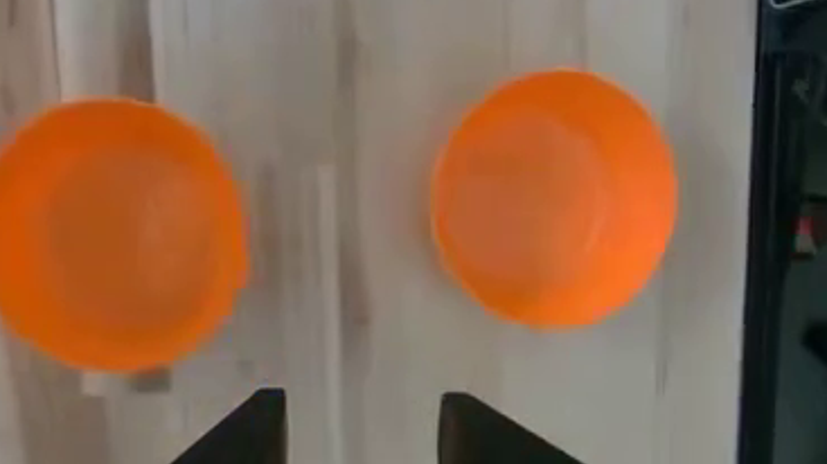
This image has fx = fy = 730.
gap fingertips the orange mini bowl seen at [111, 255]: 0.278 m.
